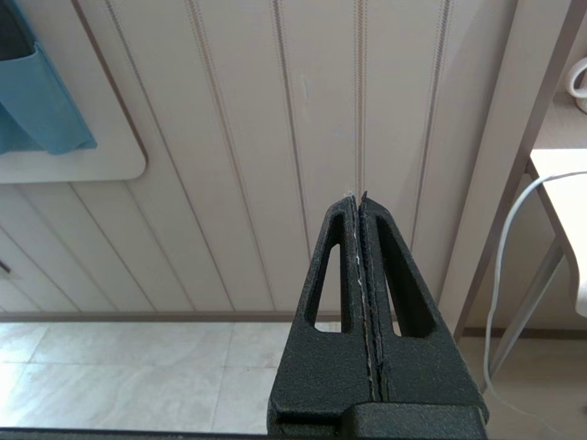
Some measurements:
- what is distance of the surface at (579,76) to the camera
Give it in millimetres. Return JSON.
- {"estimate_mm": 515}
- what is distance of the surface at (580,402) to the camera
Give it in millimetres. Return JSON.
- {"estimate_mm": 890}
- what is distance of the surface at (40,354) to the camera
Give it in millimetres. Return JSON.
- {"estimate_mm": 1167}
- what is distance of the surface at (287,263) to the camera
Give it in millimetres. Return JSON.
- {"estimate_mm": 967}
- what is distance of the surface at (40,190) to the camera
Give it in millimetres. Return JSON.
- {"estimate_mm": 852}
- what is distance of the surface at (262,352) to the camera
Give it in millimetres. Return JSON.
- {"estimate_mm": 1072}
